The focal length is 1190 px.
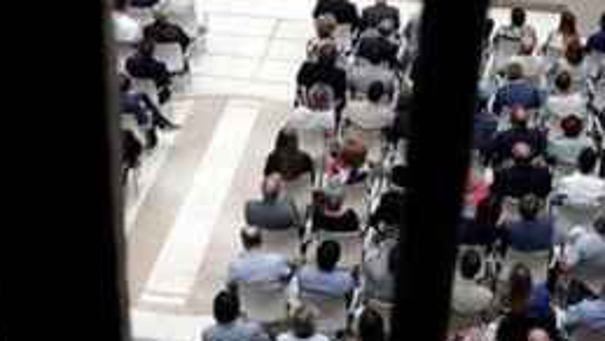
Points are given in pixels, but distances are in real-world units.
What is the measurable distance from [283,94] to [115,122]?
12.1m

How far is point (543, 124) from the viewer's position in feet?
37.5

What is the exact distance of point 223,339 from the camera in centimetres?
738

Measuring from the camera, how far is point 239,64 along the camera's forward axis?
14.1m

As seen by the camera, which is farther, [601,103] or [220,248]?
[601,103]

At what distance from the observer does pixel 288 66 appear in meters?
14.1

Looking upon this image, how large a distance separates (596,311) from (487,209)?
1.50 metres

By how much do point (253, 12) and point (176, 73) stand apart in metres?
3.15

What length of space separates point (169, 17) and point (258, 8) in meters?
2.63

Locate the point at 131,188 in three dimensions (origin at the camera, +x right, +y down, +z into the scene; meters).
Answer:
(-1.59, 0.16, 11.04)

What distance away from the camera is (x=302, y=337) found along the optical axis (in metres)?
7.43

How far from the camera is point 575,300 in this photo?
8.88m

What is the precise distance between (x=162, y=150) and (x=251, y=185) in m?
1.15

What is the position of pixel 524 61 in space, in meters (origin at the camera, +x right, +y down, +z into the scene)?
(2.25, -1.10, 12.20)

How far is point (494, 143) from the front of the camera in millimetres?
10138

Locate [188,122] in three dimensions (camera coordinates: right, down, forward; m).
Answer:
(-1.20, -0.50, 12.47)

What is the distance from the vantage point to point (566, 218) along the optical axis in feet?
31.5

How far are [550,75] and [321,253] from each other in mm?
5536

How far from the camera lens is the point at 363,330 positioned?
7.46 metres

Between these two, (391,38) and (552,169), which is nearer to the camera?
(552,169)
